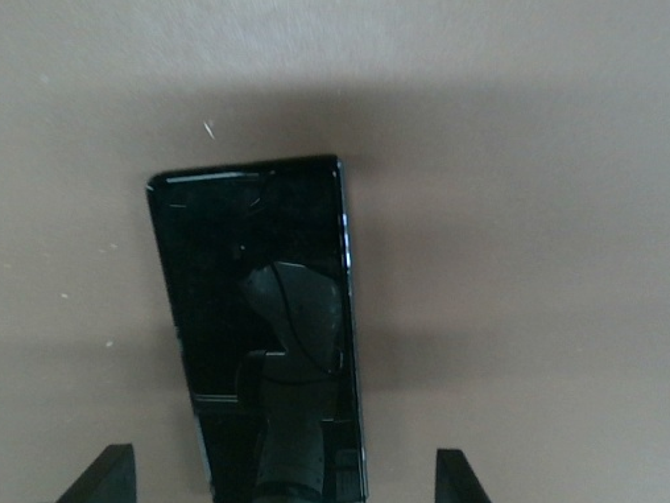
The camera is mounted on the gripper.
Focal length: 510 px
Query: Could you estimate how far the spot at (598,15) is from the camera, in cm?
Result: 17.8 centimeters.
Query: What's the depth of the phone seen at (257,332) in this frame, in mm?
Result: 195 millimeters.
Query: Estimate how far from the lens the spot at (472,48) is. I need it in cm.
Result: 18.0 centimeters.
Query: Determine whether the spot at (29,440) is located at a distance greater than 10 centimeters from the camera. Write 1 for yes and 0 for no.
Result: 1
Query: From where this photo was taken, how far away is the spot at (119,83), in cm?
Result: 17.8 centimeters.
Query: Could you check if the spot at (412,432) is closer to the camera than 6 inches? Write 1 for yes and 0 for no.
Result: 0
